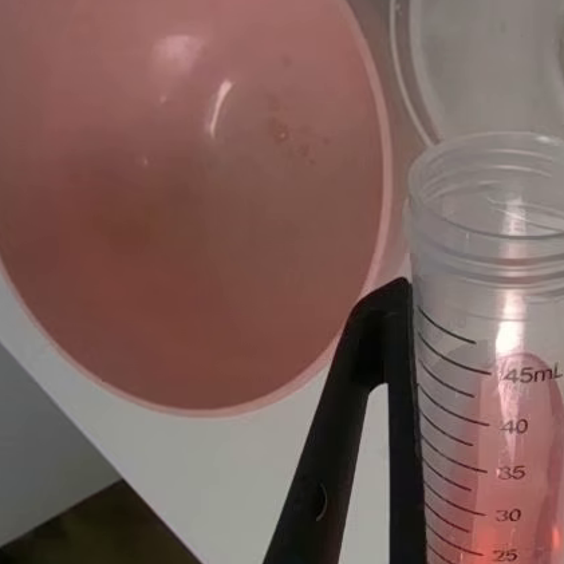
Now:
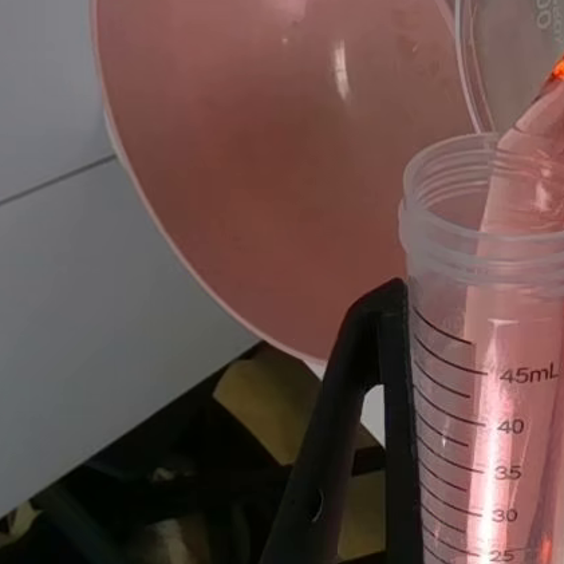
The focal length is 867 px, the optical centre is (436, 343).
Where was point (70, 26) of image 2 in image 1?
out of view
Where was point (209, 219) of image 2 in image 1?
[62, 275]
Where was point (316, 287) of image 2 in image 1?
[174, 348]
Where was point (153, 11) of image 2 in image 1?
[33, 62]
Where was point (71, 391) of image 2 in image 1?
out of view
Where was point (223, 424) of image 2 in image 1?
out of view
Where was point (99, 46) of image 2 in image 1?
out of view
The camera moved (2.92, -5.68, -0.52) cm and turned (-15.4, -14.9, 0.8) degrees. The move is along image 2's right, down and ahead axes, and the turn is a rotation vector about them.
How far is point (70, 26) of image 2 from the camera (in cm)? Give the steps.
In image 1: out of view, so can't triangulate
Depth ≈ 35.5 cm
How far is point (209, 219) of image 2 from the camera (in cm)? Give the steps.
In image 1: (62, 275)
Lens distortion: small
Without the rotation = (62, 275) rotated by (15.4, 14.9, -0.8) degrees = (293, 47)
Disparity in y = 47 - 219 = -172 px
Pixels from centre = 47 - 343 = -296 px
Depth = (focal length * move down - pixels from centre * move ahead) / disparity = (867 * (-5.68) - (-296) * (-0.52)) / (-172) = (-4924.56 - 153.92) / (-172) = -5078.48 / (-172) = 29.5 cm
